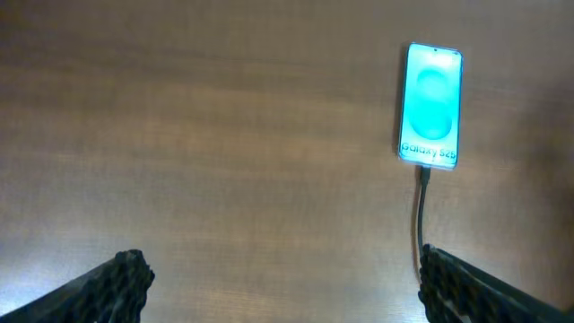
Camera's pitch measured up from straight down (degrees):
12
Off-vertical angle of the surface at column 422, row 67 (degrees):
88
